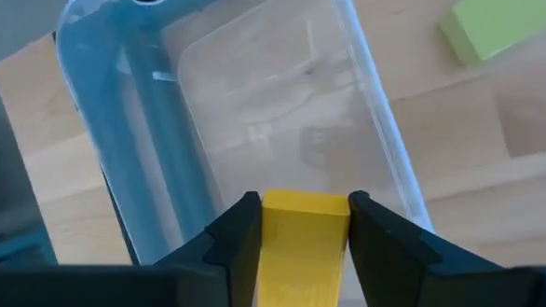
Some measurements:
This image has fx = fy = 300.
more distant: the point at (57, 195) or the yellow block near (299, 246): The point at (57, 195).
farther from lens, the point at (35, 118) or the light green block near (497, 21): The point at (35, 118).
far object the point at (509, 51) vs the point at (183, 72): The point at (183, 72).
